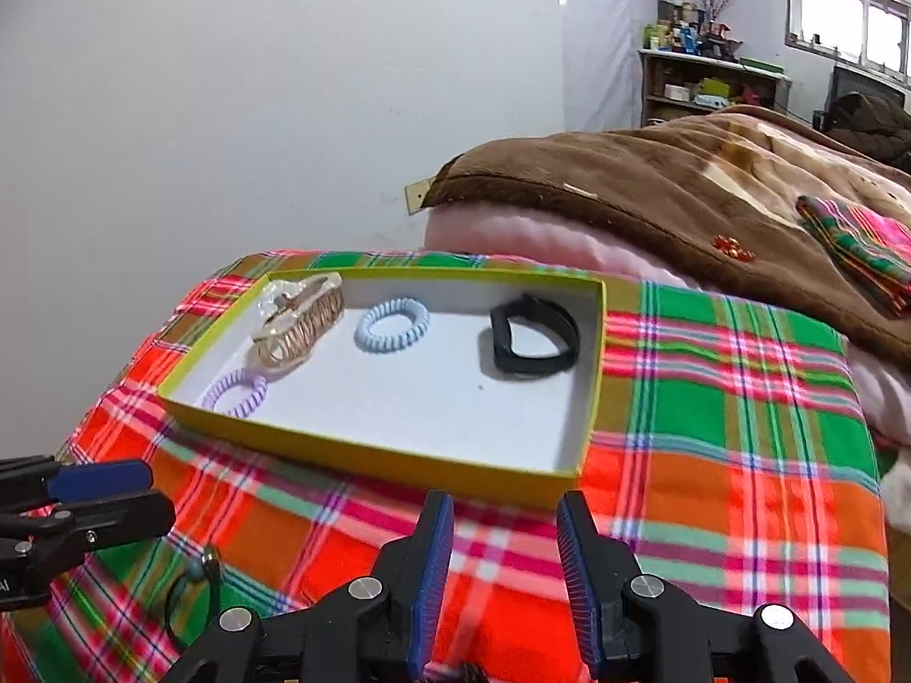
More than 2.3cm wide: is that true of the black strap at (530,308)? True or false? true
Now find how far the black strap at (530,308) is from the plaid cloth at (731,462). 15.8cm
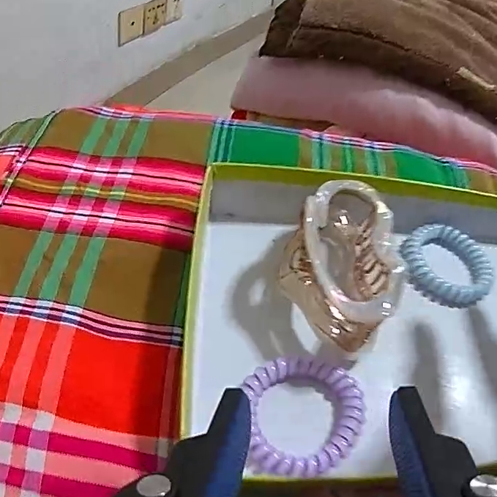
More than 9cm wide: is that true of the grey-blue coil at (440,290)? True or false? false
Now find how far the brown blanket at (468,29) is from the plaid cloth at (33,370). 57.2cm
